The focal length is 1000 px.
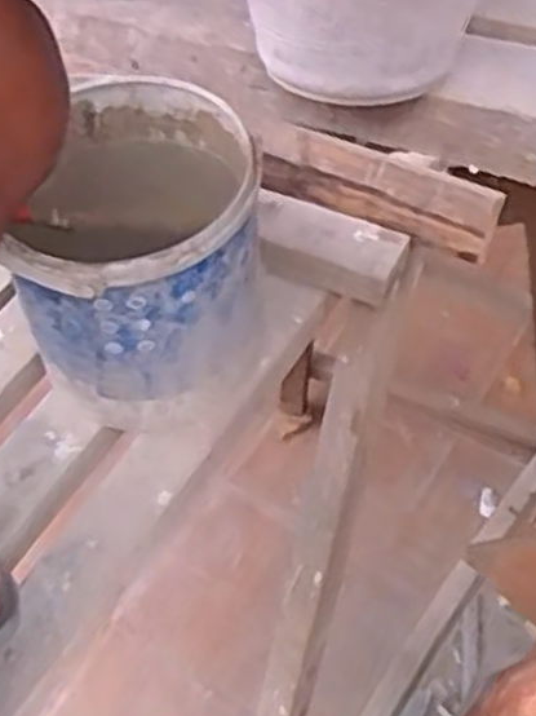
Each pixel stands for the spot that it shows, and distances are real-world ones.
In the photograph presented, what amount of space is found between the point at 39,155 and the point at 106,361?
190 mm

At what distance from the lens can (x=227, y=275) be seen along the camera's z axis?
64.2 centimetres

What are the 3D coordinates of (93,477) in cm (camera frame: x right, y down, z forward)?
(-12.4, 8.4, 71.5)

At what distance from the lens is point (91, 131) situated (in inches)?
27.94

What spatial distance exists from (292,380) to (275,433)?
6.36 inches

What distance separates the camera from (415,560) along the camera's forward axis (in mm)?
1980

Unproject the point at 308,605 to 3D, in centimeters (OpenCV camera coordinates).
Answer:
(3.6, 22.5, 93.2)

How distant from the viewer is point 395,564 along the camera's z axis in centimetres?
197.5

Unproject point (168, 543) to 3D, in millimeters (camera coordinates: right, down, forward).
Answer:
(-204, 376, 2067)

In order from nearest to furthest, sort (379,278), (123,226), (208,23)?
(123,226) → (379,278) → (208,23)

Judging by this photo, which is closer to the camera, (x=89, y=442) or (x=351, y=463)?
(x=89, y=442)

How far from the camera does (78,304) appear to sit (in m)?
0.623

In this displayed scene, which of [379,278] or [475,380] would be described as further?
[475,380]

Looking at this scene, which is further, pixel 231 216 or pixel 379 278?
pixel 379 278

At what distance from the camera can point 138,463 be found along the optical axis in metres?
0.721

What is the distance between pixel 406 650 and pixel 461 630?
1.639 ft

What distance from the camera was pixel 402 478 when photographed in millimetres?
2071

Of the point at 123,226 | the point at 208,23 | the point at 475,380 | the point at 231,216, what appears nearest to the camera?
the point at 231,216

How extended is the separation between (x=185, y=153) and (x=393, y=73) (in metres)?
0.171

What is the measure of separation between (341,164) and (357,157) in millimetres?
14

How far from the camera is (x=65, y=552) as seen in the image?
681 mm

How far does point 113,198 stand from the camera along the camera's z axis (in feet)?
2.240

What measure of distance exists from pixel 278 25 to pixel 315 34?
35mm
